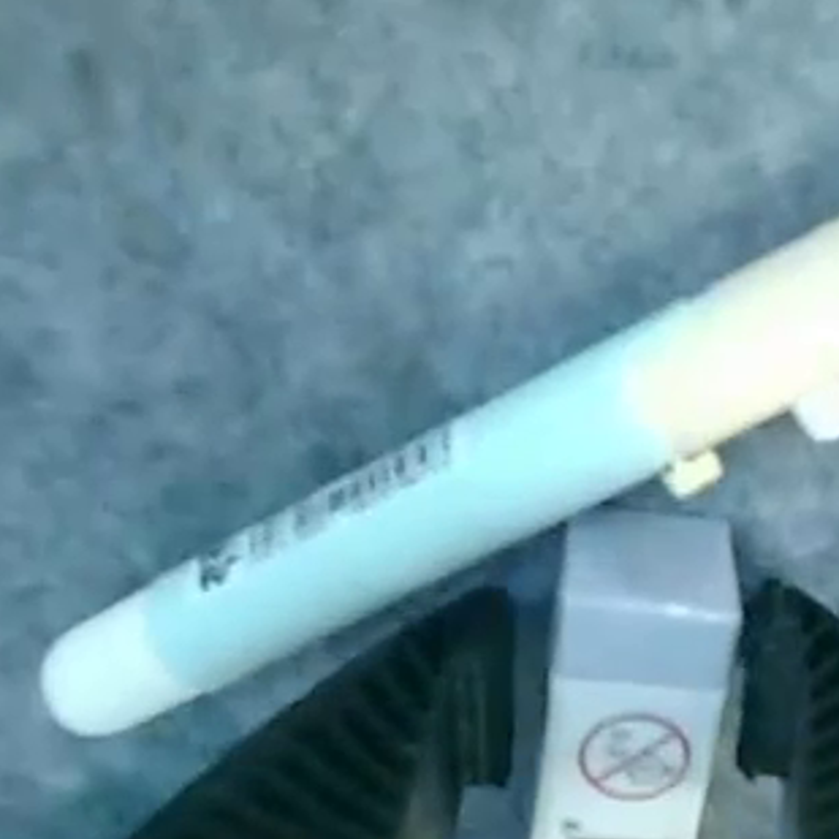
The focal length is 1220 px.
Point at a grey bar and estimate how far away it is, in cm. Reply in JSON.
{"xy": [623, 834], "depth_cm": 11.4}
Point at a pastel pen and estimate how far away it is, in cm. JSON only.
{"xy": [788, 357], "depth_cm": 9.9}
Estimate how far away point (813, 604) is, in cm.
11.8
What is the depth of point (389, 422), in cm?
11.2
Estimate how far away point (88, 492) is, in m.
0.12
